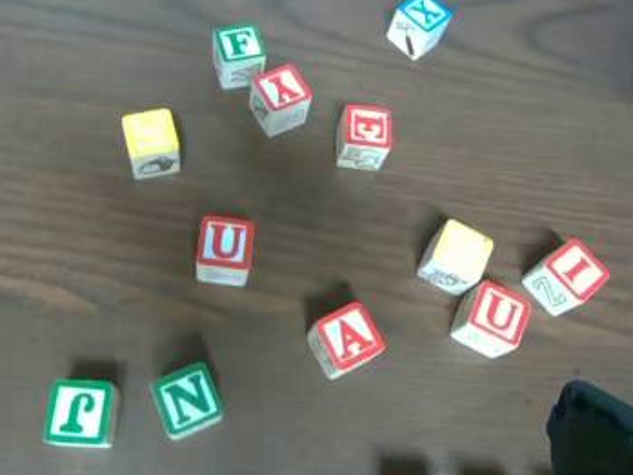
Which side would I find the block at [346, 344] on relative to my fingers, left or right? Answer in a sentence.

In the photo, the block at [346, 344] is found to the right of the gripper.

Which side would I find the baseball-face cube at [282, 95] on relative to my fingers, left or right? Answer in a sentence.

In the photo, the baseball-face cube at [282, 95] is found to the right of the gripper.

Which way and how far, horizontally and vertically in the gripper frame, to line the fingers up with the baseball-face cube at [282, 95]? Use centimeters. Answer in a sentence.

The in-plane displacement from the gripper axis to the baseball-face cube at [282, 95] amounts to 1.1 cm to the right and 3.1 cm down.

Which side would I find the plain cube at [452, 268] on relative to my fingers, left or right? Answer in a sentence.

In the photo, the plain cube at [452, 268] is found to the right of the gripper.

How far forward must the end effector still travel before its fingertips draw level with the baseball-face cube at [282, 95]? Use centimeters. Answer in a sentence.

The gripper's remaining advance to be level with the baseball-face cube at [282, 95] is 30.3 cm.

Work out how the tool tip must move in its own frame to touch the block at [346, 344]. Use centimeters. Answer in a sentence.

The fingertips will meet the block at [346, 344] after a gripper-frame move of 4.4 cm to the right, 13.3 cm down and 18.2 cm forward.

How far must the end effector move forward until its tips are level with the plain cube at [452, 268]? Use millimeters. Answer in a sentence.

Along the tool axis, the plain cube at [452, 268] sits beyond the tool tip by 223 mm.

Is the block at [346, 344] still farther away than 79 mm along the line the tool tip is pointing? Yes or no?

yes

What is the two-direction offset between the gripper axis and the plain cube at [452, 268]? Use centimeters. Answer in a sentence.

The alignment correction needed for the plain cube at [452, 268] in the gripper frame is 10.9 cm to the right and 11.1 cm down.

